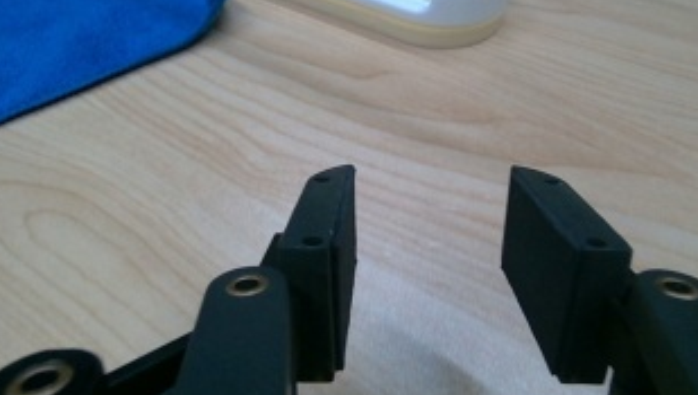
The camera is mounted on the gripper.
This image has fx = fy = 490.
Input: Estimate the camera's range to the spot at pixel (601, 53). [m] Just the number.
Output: 0.212
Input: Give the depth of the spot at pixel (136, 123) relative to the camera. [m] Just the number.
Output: 0.189
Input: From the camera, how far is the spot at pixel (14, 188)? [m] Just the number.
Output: 0.170
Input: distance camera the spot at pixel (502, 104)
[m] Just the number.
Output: 0.190
